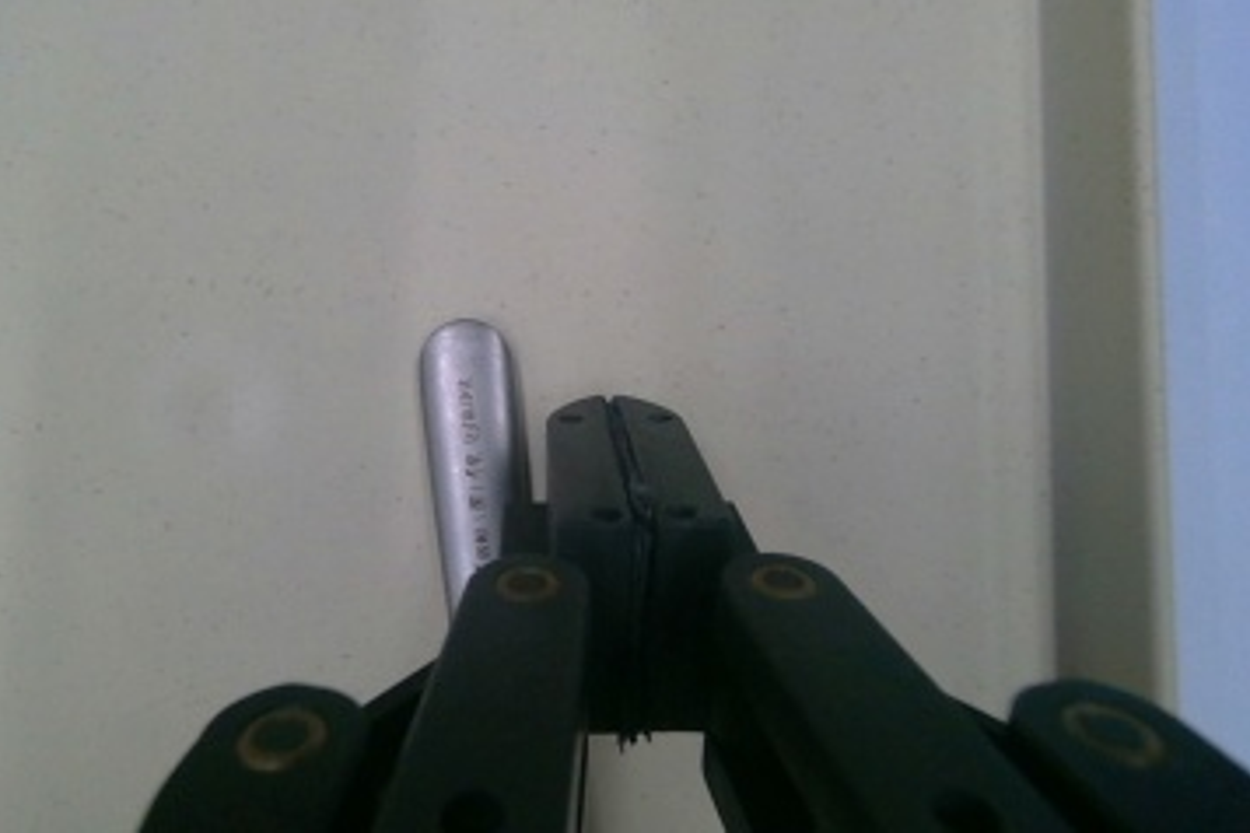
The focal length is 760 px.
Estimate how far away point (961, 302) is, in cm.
11.6
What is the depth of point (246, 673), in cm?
11.2
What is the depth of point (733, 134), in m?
0.12
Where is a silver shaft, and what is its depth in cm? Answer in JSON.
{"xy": [467, 379], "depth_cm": 11.5}
